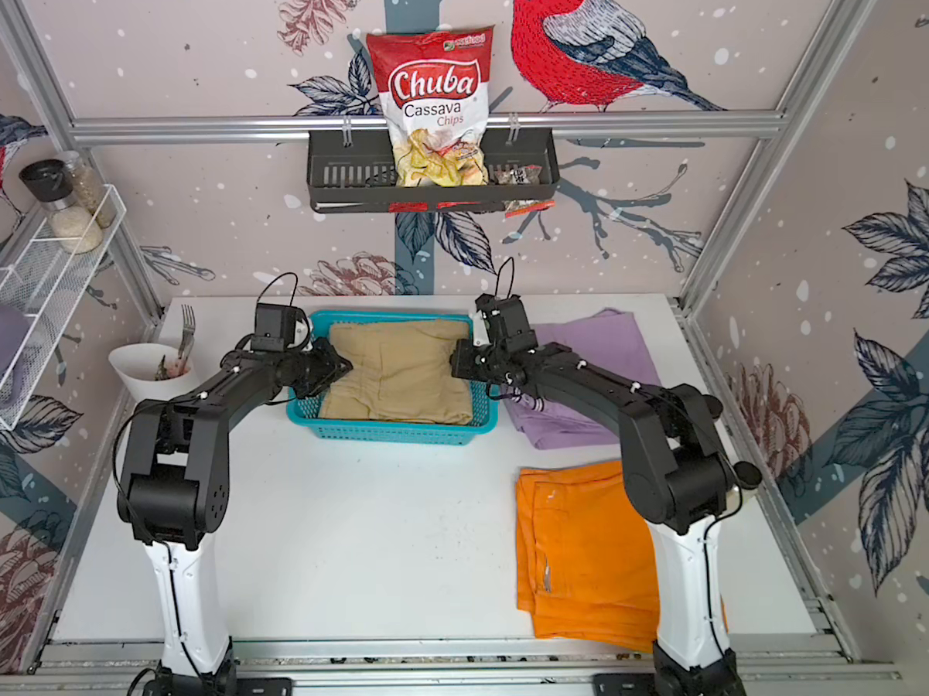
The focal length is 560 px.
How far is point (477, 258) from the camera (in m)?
1.214
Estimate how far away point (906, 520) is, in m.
0.756
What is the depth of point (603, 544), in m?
0.835
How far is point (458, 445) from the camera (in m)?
0.993
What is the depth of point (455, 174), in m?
0.880
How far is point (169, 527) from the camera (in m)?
0.557
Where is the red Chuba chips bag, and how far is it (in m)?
(439, 127), 0.854 m
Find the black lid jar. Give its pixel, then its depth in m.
(52, 190), 0.795 m
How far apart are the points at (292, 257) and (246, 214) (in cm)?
13.8
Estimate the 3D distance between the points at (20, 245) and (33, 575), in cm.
50.8
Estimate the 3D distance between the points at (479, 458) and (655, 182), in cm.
63.5
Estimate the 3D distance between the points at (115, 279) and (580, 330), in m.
0.968
